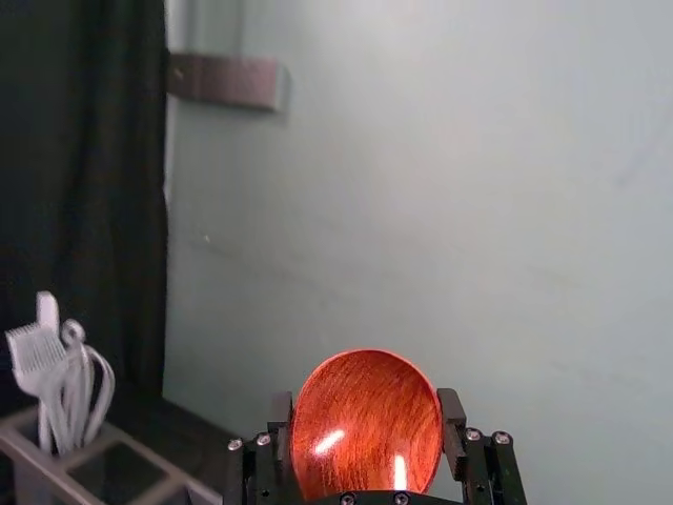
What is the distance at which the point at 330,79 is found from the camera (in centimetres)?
75.9

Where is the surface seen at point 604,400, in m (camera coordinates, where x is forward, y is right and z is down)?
(0.669, 0.437, 0.239)

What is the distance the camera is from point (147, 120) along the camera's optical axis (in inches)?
34.50

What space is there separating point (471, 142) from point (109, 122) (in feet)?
2.305

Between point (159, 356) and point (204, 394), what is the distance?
0.150m

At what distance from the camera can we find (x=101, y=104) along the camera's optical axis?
81.7 cm

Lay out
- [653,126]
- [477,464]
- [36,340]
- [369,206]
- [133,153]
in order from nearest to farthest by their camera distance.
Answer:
[477,464] → [36,340] → [653,126] → [369,206] → [133,153]

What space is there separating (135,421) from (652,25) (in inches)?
36.15

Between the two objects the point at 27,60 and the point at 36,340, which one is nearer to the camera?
the point at 36,340

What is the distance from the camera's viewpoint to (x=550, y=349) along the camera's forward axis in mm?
689

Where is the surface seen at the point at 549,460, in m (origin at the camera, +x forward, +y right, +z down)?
(0.719, 0.374, 0.362)

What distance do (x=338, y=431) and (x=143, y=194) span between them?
891 mm

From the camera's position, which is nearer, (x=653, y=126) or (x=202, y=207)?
(x=653, y=126)

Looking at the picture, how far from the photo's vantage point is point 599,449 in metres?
0.683

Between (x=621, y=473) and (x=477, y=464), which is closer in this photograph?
(x=477, y=464)

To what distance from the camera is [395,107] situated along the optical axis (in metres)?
0.722

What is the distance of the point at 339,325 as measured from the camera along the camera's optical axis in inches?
33.08

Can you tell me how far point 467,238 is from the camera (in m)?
0.713

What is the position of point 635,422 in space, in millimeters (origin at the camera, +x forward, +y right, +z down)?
(656, 479, 270)

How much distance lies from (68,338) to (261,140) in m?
0.583

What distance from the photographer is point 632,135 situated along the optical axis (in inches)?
23.52

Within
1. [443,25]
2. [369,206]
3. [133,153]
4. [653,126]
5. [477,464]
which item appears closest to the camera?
[477,464]

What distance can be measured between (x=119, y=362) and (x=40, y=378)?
0.764 meters
